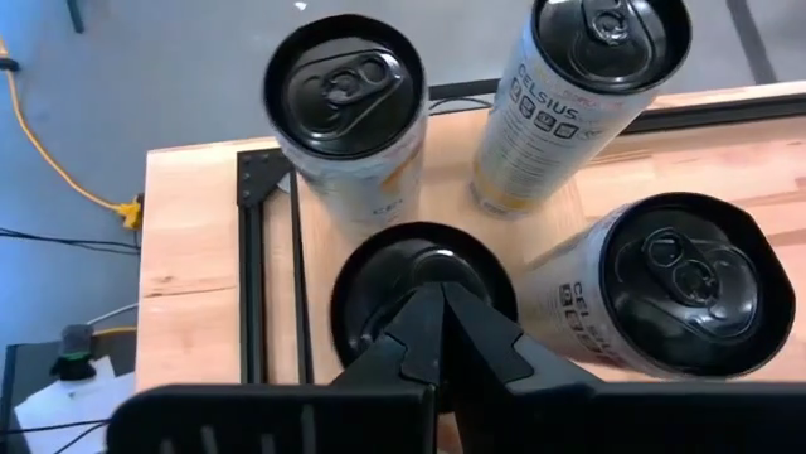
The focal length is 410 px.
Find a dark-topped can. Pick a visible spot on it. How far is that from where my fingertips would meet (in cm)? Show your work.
Where the fingertips would meet: pixel (443, 301), depth ~ 11.0 cm
Dark-topped can: pixel (345, 88), depth ~ 13.3 cm
Forward = object depth - fingertip depth = 13.3 - 11.0 = 2.3 cm
Right of the fingertips ~ -3.0 cm
Down from the fingertips ~ -6.5 cm
Total distance = sqrt(forward**2 + right**2 + down**2) = sqrt(2.3**2 + (-3.0)**2 + (-6.5)**2) = 7.5 cm
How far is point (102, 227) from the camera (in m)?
1.354
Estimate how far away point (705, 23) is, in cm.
149.6
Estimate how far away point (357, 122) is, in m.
0.132
